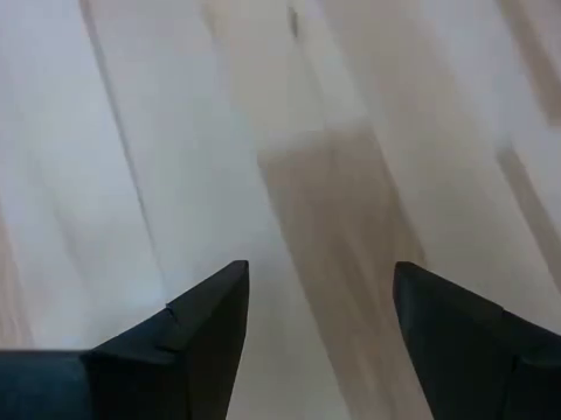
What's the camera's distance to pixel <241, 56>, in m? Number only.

0.146

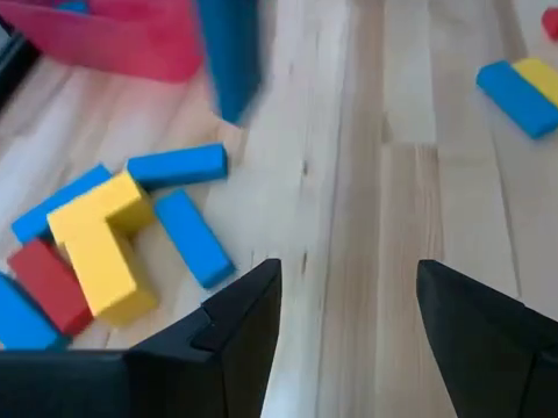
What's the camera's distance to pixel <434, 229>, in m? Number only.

0.254

